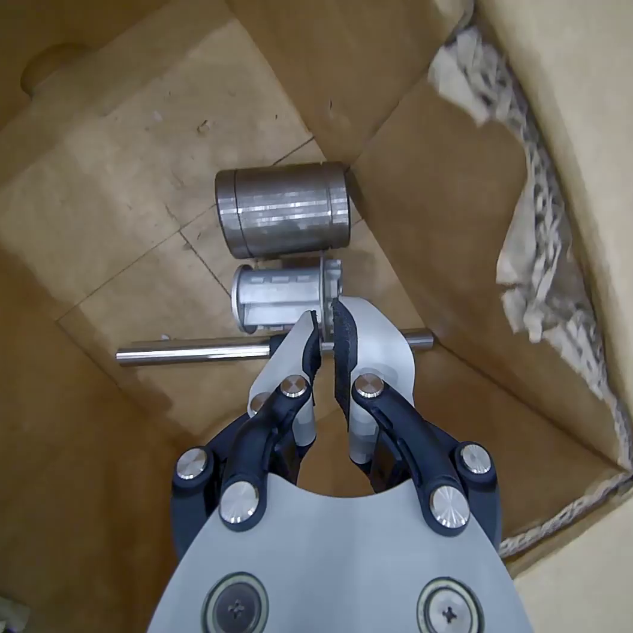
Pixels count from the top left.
- Estimate the physical length of the silver cylinder @ <285, 210> from the picture. (in cm) Digits only.
= 6.7
- Would you mind estimating how wide the silver cylinder @ <285, 210> is? (in cm) Digits only.
= 4.7
- How far away does the silver cylinder @ <285, 210> sit from the point where this was shot? (in cm) Digits only.
= 15.2
